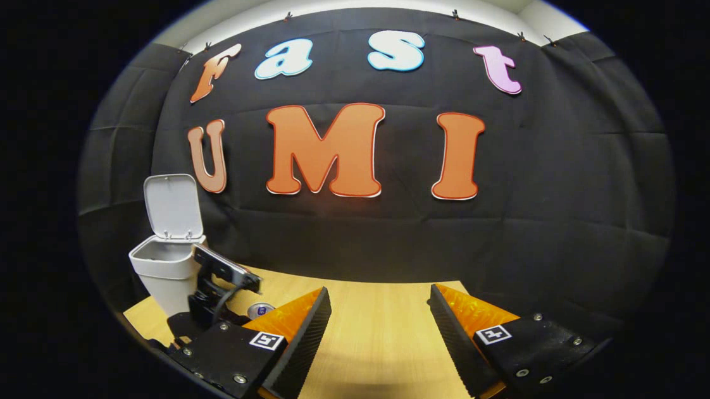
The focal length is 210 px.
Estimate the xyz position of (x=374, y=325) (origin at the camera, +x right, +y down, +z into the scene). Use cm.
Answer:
(4.6, 39.7, 45.6)

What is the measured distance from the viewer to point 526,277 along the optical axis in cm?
56.4

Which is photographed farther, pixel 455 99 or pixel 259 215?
pixel 259 215

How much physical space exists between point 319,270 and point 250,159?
0.504m

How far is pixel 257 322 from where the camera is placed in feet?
0.288

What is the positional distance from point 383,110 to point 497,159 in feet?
1.294

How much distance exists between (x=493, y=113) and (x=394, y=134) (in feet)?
1.135

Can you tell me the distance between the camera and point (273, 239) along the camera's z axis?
674mm

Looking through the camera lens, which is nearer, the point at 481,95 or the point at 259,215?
the point at 481,95

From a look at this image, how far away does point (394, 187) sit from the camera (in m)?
0.572

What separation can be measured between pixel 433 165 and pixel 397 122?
0.176 m

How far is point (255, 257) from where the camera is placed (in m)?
0.718

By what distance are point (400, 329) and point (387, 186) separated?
0.468 metres

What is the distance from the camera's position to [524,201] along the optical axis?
520mm

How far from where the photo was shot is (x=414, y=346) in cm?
36.0

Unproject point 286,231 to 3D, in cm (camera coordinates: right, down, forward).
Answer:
(-23.4, 12.3, 65.6)

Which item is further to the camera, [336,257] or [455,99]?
[336,257]

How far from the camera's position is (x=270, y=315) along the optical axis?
0.099 m

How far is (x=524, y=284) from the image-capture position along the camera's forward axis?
57.0 centimetres

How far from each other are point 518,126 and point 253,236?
3.428 feet

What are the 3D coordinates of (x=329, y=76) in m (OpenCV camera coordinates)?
(-0.091, -0.437, 0.525)
